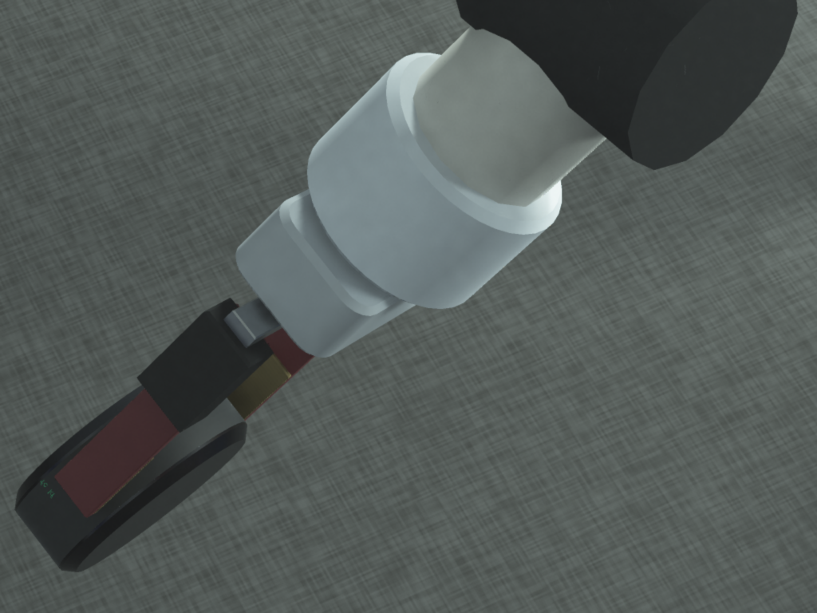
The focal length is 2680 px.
How far back from the lens is the point at column 435, row 121 in cm?
83.1 cm

Please report the distance between the lens and the point at column 555, row 155. [cm]
82.5 cm

Do you think the point at column 366, row 450 or the point at column 245, row 352 is closer to the camera?
the point at column 245, row 352

